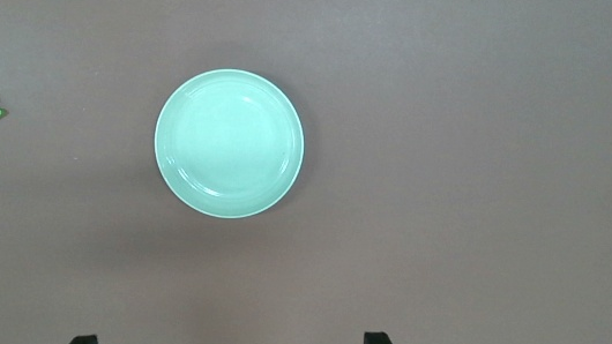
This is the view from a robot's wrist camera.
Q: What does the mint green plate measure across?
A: 197 mm
